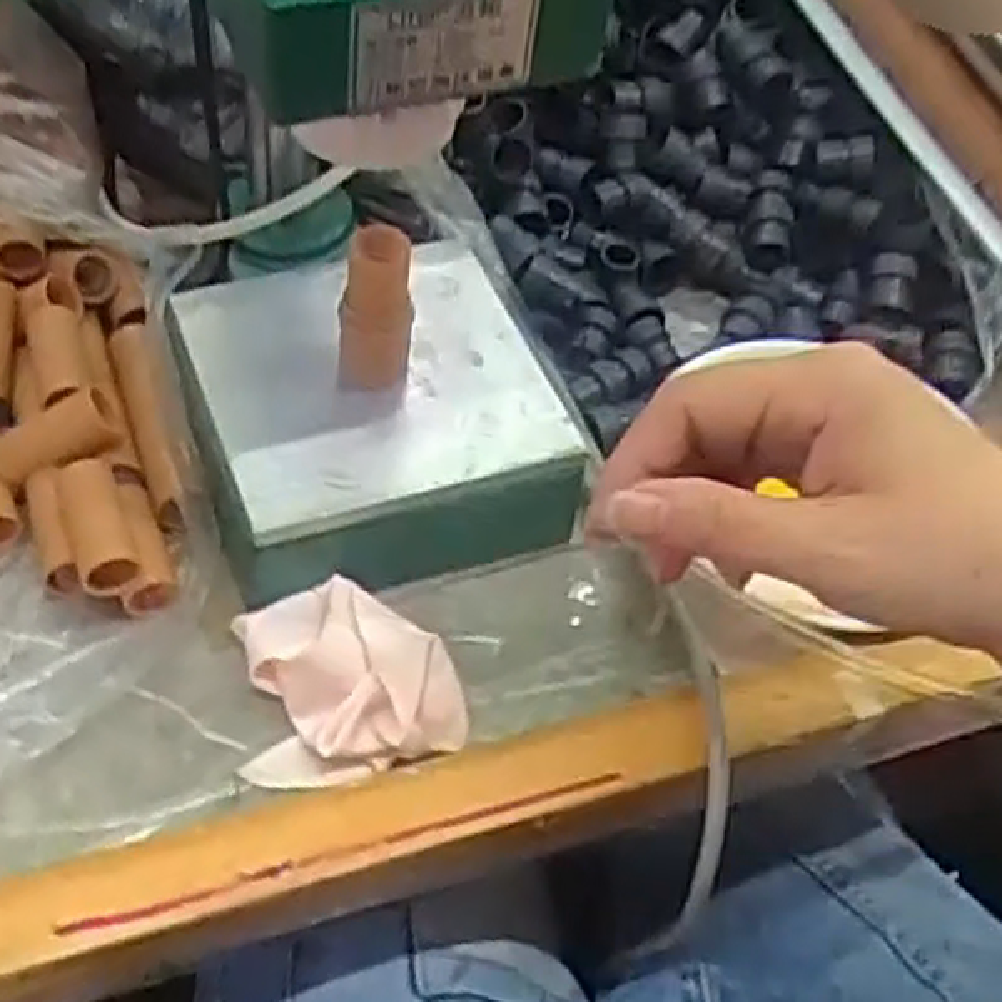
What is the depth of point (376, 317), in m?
0.431
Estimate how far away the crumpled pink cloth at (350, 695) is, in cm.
42.6
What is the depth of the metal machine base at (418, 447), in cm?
47.6
